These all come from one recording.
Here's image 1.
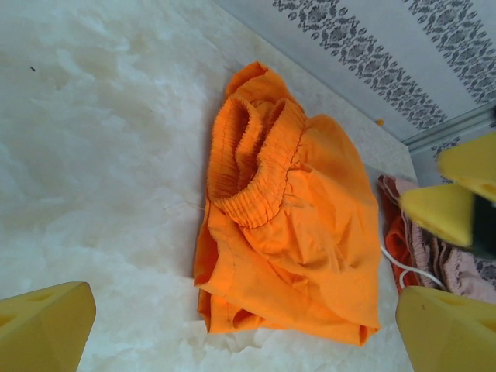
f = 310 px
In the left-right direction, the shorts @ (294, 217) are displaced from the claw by 4.8 centimeters to the right.
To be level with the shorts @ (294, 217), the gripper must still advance 18.6 centimeters.
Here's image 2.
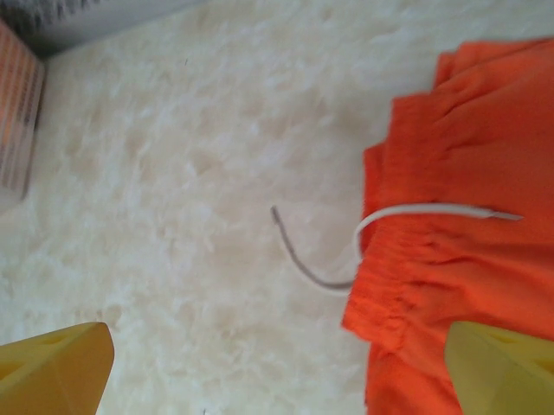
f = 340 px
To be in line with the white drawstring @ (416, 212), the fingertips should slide 8.9 centimeters to the right.
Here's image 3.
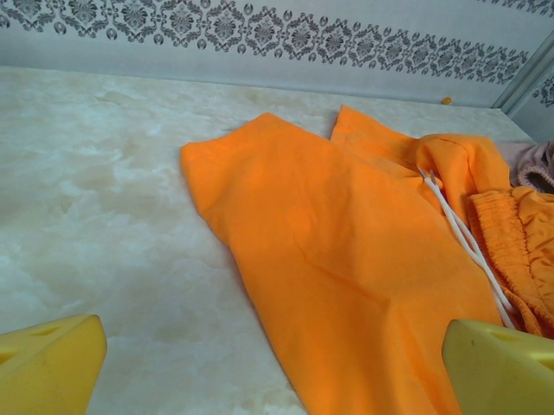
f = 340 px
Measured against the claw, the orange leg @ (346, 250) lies right.
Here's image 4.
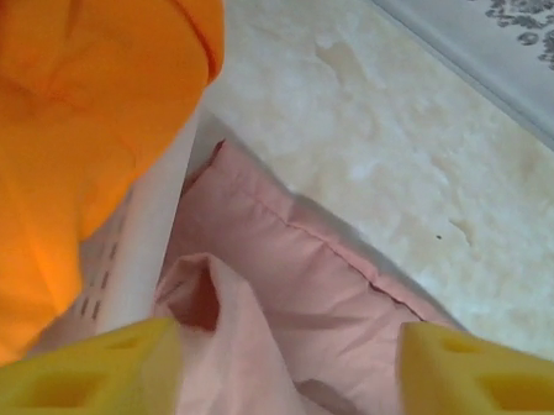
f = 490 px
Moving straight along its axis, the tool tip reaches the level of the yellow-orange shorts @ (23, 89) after 5.4 centimeters.
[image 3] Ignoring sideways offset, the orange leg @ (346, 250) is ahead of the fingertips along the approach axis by 18.4 centimeters.
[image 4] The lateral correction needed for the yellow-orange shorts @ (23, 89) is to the left.
